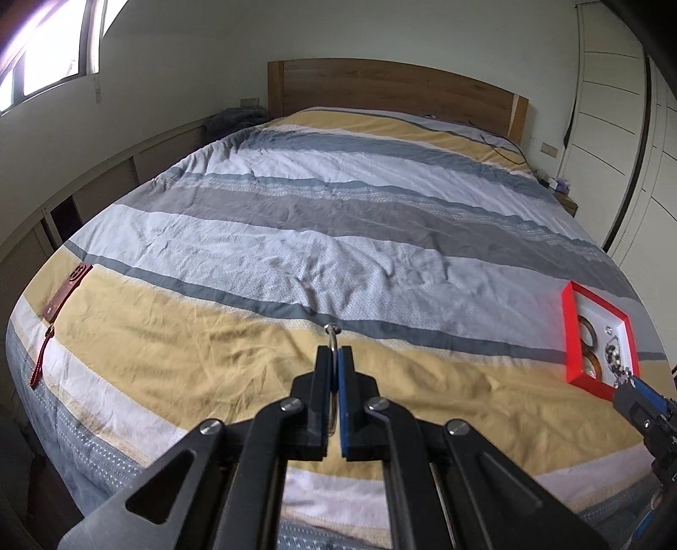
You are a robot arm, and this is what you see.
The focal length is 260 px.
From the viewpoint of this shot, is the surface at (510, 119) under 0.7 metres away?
no
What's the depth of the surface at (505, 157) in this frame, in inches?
43.8 inches
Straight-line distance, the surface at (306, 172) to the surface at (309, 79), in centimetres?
130.3 centimetres
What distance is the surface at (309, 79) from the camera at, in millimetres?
1386 millimetres
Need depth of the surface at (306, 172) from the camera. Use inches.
27.6 inches
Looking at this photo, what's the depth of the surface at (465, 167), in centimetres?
91.5 centimetres
